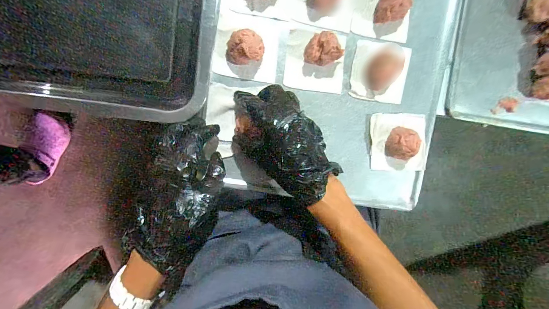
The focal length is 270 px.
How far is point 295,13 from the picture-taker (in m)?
0.353

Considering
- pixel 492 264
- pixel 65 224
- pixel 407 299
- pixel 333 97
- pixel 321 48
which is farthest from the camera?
pixel 65 224

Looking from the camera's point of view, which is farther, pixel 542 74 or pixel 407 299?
pixel 542 74

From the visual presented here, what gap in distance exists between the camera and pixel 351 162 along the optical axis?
1.243 ft

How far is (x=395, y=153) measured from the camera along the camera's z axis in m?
0.363

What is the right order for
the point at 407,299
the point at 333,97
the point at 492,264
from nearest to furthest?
the point at 407,299 < the point at 333,97 < the point at 492,264

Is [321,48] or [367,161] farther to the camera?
[367,161]

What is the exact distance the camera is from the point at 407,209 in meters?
0.389

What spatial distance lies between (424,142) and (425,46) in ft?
0.443

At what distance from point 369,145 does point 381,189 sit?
0.065 meters

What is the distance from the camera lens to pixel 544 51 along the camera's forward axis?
388 millimetres

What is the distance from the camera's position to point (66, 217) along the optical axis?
1012 millimetres

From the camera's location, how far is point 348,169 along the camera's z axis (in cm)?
37.8

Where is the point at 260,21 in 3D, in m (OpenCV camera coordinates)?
(-0.018, -0.173, 0.348)

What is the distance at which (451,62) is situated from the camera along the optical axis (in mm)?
380

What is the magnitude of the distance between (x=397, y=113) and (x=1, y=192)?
44.54 inches

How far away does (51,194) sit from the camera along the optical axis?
0.958 m

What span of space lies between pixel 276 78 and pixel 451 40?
10.01 inches

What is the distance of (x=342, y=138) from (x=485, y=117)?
21.9 cm

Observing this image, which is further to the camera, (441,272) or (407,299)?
(441,272)

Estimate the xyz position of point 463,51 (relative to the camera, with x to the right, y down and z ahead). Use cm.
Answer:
(26.8, -14.5, 37.9)

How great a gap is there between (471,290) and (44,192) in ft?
4.991

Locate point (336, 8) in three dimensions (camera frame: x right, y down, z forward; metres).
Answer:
(0.083, -0.195, 0.360)
